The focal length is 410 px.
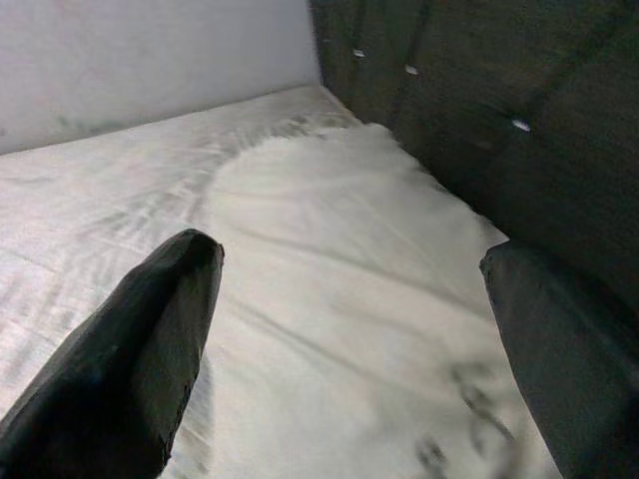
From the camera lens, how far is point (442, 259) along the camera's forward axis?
0.336 meters

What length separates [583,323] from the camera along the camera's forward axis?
6.8 centimetres

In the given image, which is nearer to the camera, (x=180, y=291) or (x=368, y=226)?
(x=180, y=291)

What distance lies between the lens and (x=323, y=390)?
0.283 m

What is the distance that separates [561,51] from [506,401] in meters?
0.334

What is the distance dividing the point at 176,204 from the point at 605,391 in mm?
853

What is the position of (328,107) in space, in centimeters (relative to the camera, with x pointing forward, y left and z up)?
(117.3, -2.2, 36.9)

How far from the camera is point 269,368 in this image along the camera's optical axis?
0.311 m

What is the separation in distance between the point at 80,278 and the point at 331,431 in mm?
576

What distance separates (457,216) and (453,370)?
177 millimetres

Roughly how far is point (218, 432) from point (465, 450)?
175 mm

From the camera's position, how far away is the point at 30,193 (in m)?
1.002

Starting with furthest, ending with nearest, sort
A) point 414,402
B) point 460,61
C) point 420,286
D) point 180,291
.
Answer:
1. point 460,61
2. point 420,286
3. point 414,402
4. point 180,291

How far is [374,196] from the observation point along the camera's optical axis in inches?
16.78

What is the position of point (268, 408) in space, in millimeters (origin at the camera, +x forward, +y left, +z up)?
(293, 38, -125)

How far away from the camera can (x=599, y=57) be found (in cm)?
35.8

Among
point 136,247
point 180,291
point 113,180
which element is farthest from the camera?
point 113,180

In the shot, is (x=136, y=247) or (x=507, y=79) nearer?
(x=507, y=79)

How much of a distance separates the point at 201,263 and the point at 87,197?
39.10 inches

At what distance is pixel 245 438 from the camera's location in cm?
28.8

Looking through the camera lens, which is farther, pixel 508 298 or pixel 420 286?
pixel 420 286

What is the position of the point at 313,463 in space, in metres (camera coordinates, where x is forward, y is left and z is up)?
(0.262, 0.006, -0.147)

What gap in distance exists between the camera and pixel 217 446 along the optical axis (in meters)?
0.297
